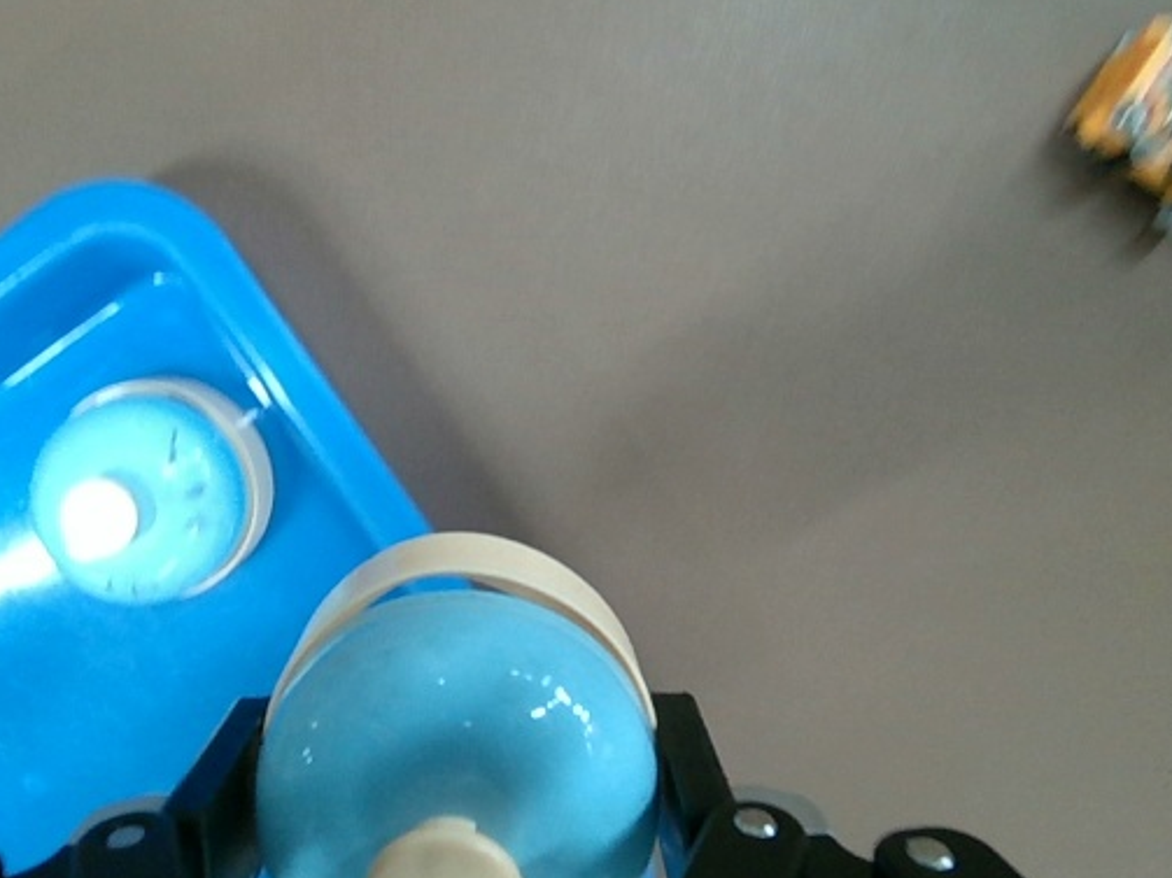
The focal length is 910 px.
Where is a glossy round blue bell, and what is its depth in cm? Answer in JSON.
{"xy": [457, 762], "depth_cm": 11.4}
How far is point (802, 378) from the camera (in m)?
0.260
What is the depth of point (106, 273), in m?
0.250
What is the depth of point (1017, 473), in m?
0.261
